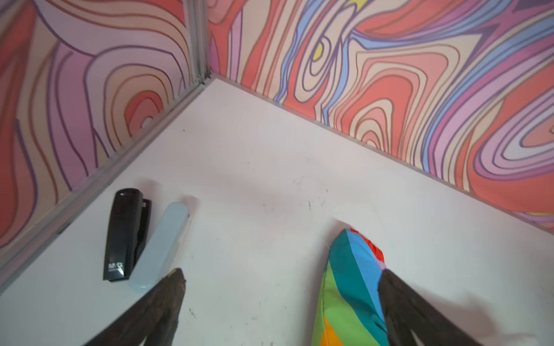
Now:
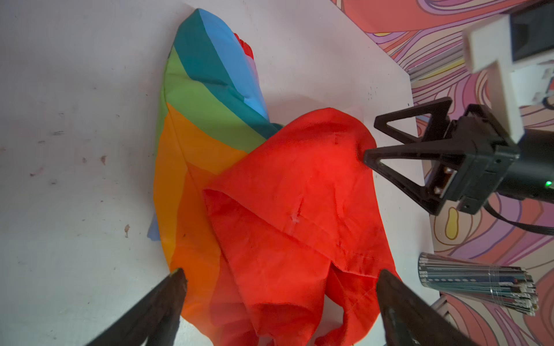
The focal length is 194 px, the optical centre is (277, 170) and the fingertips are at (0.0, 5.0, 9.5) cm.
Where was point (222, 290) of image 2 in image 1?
out of view
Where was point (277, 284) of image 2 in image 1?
out of view
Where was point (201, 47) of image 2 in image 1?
[348, 266]
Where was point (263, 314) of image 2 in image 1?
out of view
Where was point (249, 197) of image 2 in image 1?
out of view
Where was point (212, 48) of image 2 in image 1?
[357, 268]
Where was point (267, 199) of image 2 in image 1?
out of view
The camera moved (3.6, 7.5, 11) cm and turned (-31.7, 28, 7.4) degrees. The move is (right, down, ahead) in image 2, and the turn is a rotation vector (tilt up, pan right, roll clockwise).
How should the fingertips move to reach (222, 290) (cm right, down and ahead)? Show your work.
Same point in image 1: out of view, so can't triangulate
Depth by eye ≈ 14.7 cm
Right of the camera ≈ -4.1 cm
Down from the camera ≈ 8.6 cm
Offset = (right, down, depth) − fingertips = (-4.1, 8.6, 14.7) − (0.0, 5.0, 9.5) = (-4.1, 3.6, 5.2) cm
If I closed now, would that point be between the fingertips? no
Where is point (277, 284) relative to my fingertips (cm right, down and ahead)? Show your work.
Same point in image 1: out of view, so can't triangulate
Depth by eye ≈ 15.3 cm
Right of the camera ≈ 0.0 cm
Down from the camera ≈ 8.5 cm
Offset = (right, down, depth) − fingertips = (0.0, 8.5, 15.3) − (0.0, 5.0, 9.5) = (0.0, 3.5, 5.8) cm
If I closed now, would that point be between the fingertips? no
